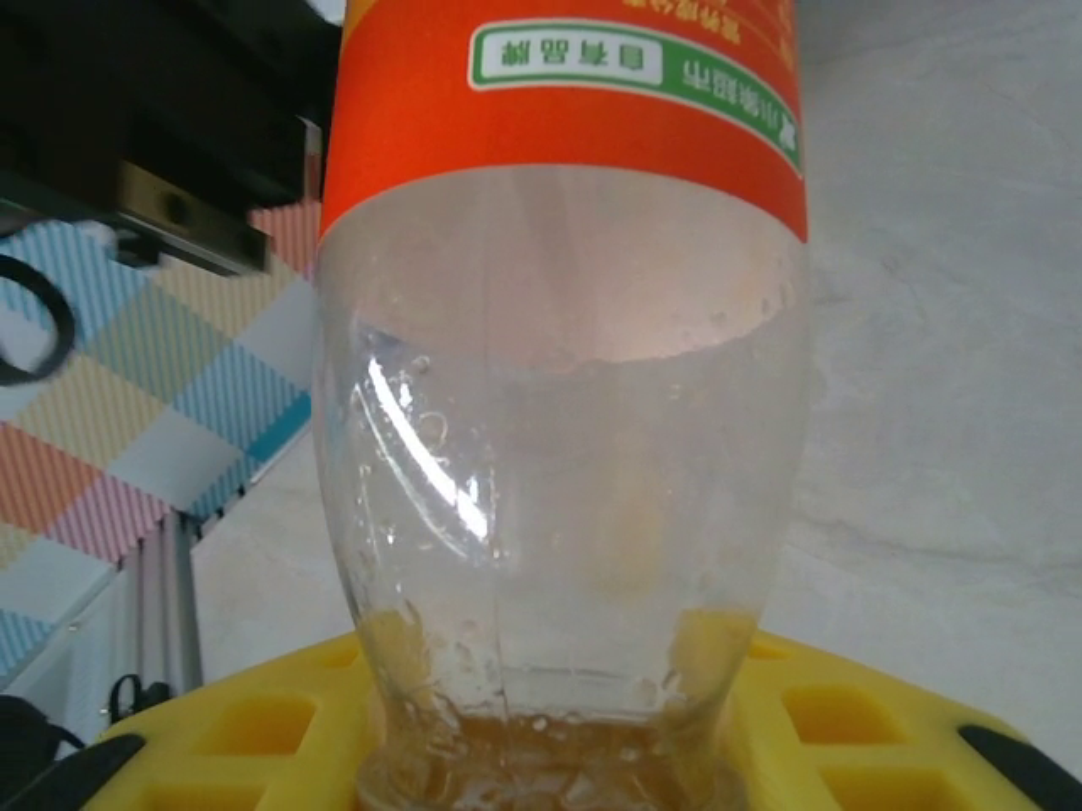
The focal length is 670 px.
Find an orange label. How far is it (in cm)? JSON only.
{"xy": [678, 88], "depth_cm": 7.2}
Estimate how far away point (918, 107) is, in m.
0.395
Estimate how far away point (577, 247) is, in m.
0.069
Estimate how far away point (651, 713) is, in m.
0.065
